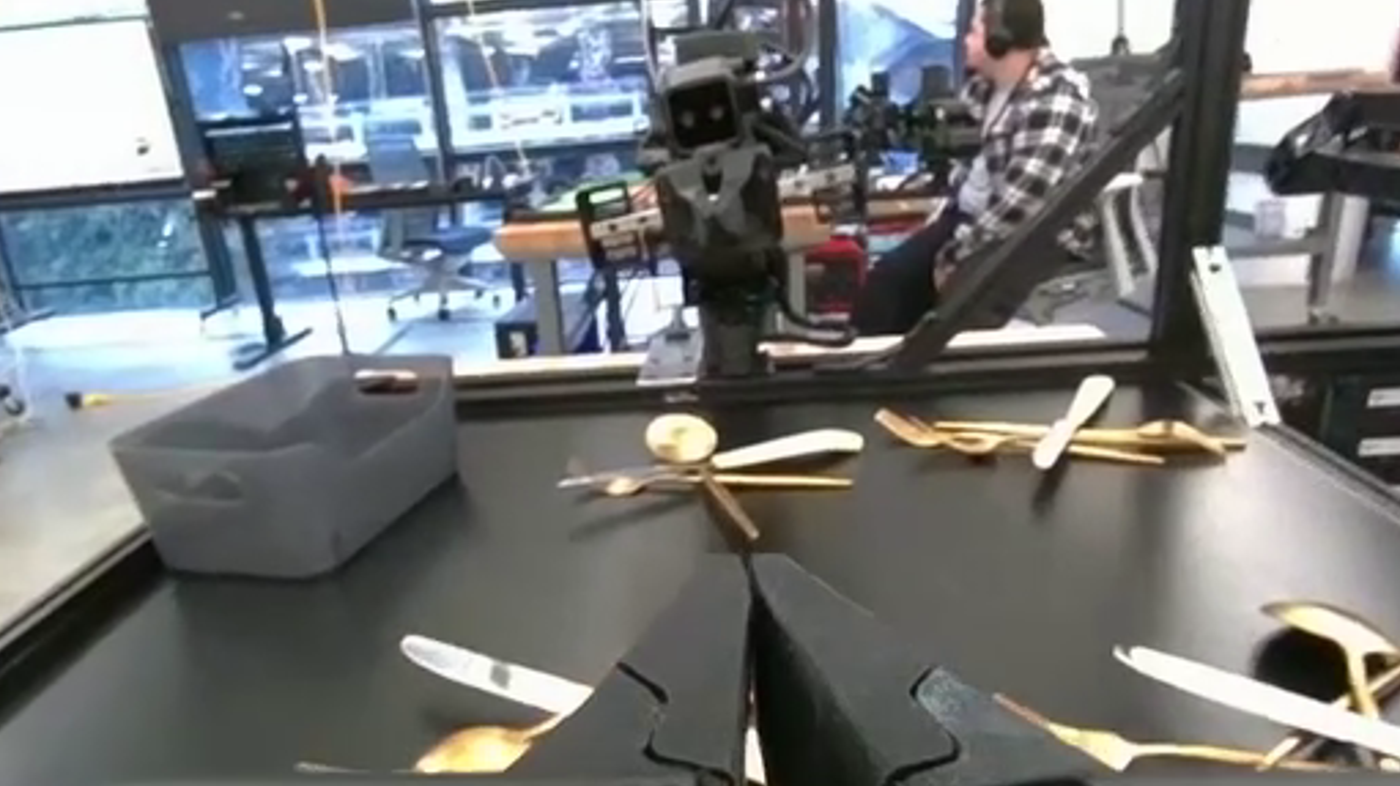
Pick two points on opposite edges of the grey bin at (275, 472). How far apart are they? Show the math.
Physical span ≈ 20.0 cm
Edge pixels: (152, 533), (452, 404)
Span in the image = √((452 - 152)² + (533 - 404)²) = 327 px
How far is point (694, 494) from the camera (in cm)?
57.7
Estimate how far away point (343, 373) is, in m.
0.681
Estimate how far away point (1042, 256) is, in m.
0.719
